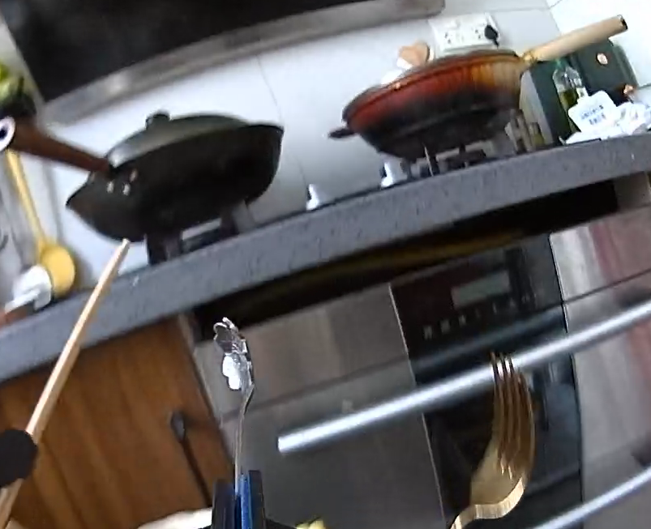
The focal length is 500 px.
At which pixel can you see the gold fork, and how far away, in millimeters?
(499, 450), 172 millimeters

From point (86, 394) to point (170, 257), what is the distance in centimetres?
30.2

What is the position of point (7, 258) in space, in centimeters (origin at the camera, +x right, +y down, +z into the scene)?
(-68.2, -4.3, 93.4)

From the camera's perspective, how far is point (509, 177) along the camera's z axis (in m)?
0.472

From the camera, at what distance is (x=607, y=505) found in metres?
0.485

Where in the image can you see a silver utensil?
[235,360]

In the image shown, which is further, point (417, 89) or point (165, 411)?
point (417, 89)

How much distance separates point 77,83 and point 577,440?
3.498ft

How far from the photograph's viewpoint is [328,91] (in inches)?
41.36

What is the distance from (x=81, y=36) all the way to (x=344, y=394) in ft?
2.838

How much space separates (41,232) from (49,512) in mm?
680

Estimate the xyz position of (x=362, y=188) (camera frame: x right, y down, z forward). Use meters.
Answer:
(0.081, -0.163, 1.060)

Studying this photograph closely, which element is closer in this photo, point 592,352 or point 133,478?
point 133,478

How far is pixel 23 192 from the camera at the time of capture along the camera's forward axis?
2.998 feet

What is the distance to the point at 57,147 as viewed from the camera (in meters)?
0.473

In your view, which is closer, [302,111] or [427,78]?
[427,78]

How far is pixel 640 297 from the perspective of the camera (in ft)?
1.741

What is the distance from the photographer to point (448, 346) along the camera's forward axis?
1.631 ft

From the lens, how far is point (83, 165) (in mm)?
527
